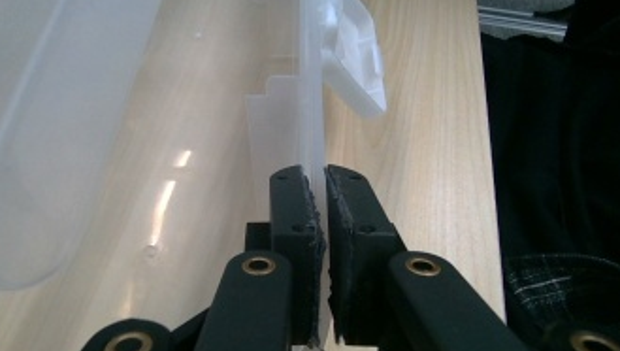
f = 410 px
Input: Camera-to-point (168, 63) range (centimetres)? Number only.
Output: 27.1
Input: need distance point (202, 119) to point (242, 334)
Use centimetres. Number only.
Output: 20.6
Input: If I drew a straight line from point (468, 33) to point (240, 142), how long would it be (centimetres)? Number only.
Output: 19.1
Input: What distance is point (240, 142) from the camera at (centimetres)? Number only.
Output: 23.8
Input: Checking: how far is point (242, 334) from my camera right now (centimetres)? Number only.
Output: 5.5
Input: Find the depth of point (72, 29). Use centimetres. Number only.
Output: 28.6
